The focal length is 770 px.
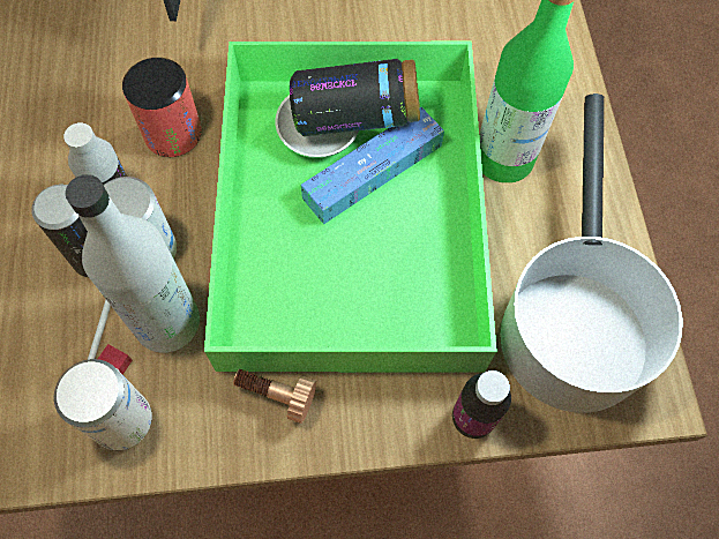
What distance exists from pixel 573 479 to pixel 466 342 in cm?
75.7

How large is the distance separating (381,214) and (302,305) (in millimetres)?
150

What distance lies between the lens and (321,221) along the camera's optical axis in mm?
933

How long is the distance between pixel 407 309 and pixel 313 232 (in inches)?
5.85

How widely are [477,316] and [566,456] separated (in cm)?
74.9

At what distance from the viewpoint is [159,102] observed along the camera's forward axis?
34.43 inches

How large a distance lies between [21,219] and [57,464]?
305 mm

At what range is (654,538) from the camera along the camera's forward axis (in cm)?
145.6

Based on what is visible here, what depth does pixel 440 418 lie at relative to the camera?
2.769 feet

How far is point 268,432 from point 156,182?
34.5cm

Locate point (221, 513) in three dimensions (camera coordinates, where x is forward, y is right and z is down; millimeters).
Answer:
(1464, -262, 460)

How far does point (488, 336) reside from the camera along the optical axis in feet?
2.670

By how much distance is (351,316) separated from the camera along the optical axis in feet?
2.909

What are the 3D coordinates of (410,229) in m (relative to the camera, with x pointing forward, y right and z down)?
(0.933, 0.061, -0.049)

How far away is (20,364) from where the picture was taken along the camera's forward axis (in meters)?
0.863

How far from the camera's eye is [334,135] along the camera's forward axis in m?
0.981

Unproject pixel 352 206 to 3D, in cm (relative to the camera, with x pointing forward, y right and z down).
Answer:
(94.5, -0.9, -7.8)

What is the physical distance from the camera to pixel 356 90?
0.889 metres
